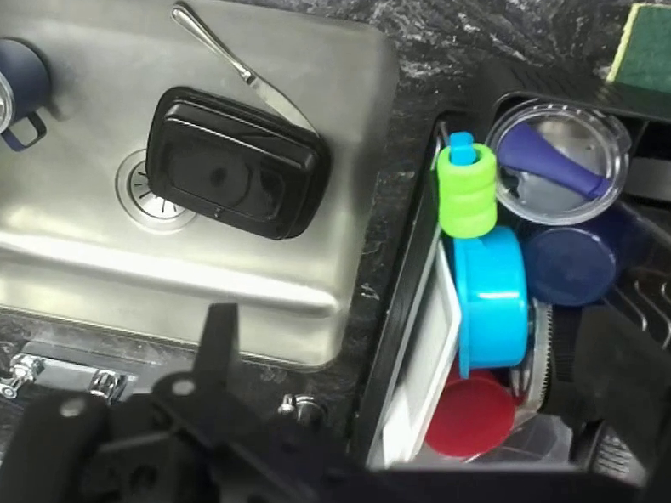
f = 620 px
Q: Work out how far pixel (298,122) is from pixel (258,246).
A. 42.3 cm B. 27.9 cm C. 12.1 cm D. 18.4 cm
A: D
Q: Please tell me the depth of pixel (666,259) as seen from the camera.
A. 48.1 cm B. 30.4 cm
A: A
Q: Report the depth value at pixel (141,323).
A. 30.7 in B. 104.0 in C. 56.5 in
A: A
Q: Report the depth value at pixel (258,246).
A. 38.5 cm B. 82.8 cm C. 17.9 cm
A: B
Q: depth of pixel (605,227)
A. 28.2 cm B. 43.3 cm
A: B
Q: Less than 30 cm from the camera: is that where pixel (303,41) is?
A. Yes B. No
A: B
